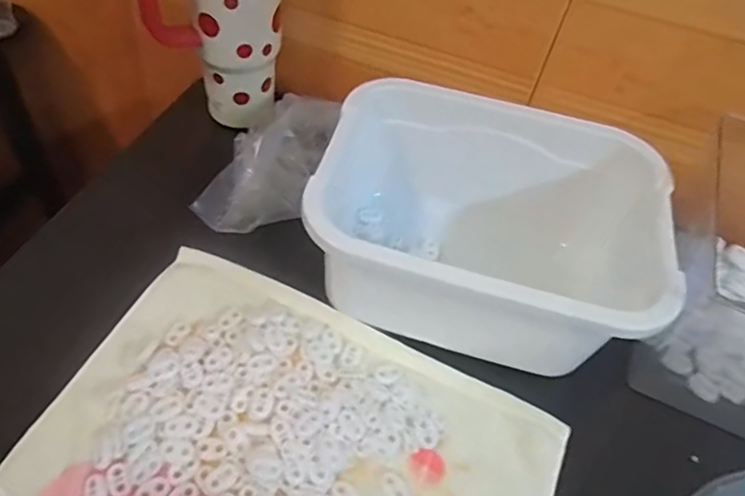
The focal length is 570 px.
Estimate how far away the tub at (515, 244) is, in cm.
45.4
